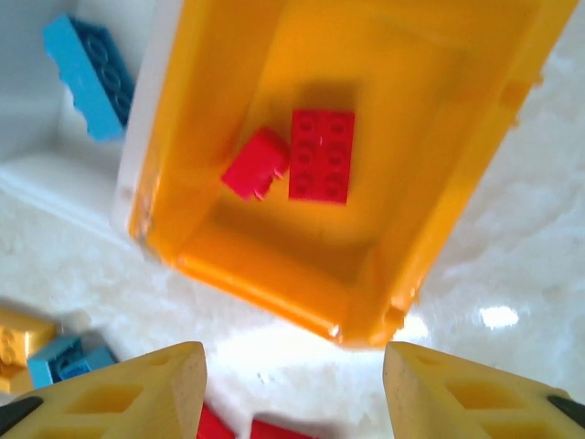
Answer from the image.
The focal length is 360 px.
Please indicate whether the gripper jaws are to the right or left of the smaller red block at pixel (256, 163) in the image.
A. left B. right
=> B
What direction should the gripper shift laterally to get farther from the red six-stud brick at pixel (322, 155)?
A. right B. left
=> B
Which vertical direction in the image leads the gripper away from the smaller red block at pixel (256, 163)?
A. down B. up
=> A
Is it true that advancing the gripper 300 mm would make its fingertips undershoot the red six-stud brick at pixel (322, 155)?
A. No B. Yes
=> A
To avoid the red six-stud brick at pixel (322, 155), does the gripper need to move down or up in the image?
A. up B. down
=> B
